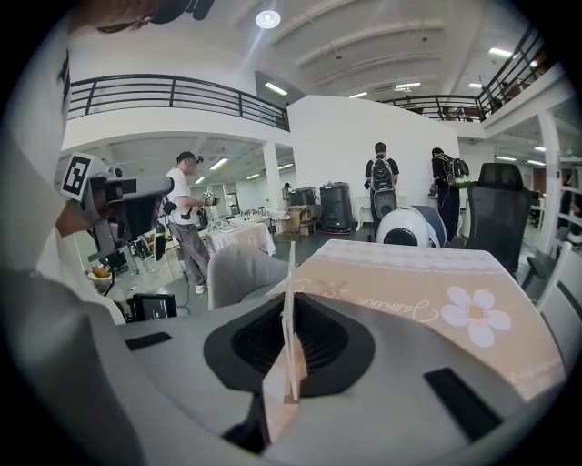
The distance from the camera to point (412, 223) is 0.559 m.
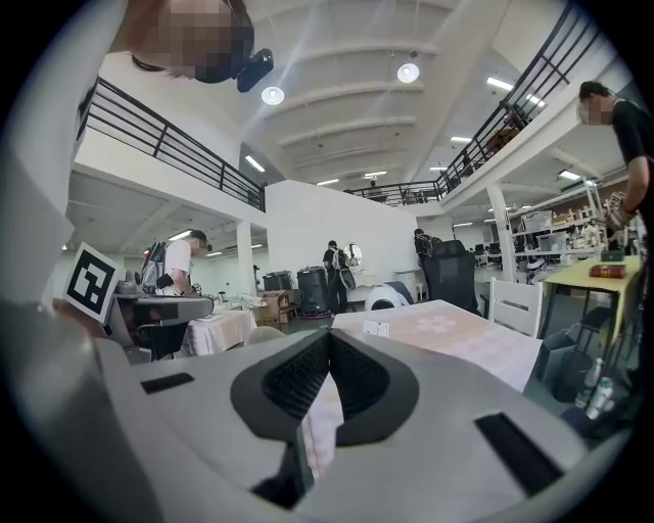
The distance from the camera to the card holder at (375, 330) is 0.425 m.
